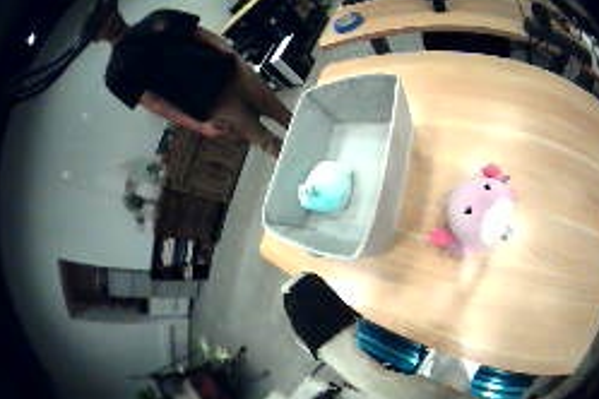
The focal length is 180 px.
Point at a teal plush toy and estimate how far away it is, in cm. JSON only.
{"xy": [325, 186], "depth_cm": 37.9}
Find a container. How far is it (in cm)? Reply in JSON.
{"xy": [371, 102], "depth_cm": 36.5}
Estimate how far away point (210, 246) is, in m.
2.27
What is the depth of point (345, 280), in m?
0.41
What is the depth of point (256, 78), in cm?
84.2
